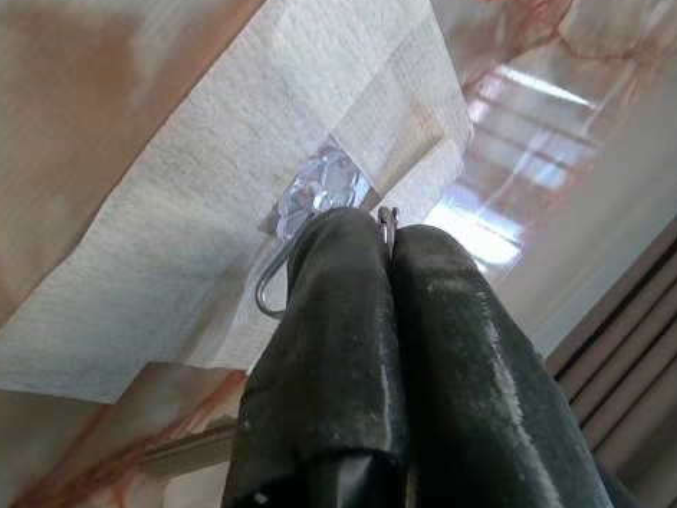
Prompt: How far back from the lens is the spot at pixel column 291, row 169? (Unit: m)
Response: Looks like 0.114 metres.

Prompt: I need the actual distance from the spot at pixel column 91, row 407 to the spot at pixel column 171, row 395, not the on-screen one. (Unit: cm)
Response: Around 2.2 centimetres, point to point.

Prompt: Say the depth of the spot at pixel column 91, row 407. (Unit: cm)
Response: The spot at pixel column 91, row 407 sits about 11.4 centimetres away.

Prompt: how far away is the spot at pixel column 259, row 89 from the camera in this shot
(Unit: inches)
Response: 3.8 inches.

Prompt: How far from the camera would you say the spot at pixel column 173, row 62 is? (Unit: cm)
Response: Close to 8.1 centimetres.

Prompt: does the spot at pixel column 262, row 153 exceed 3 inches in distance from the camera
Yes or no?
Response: yes

